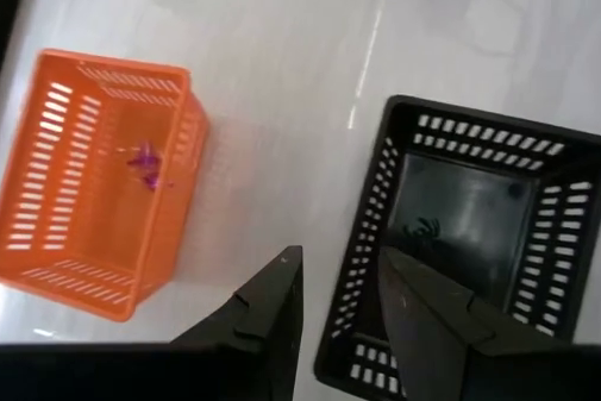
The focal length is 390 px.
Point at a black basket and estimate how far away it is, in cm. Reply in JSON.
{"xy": [484, 190], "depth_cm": 24.1}
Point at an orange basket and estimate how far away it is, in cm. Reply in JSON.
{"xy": [98, 185], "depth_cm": 29.5}
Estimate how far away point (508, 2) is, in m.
0.251
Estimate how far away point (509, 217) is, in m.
0.236
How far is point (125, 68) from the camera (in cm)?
24.0
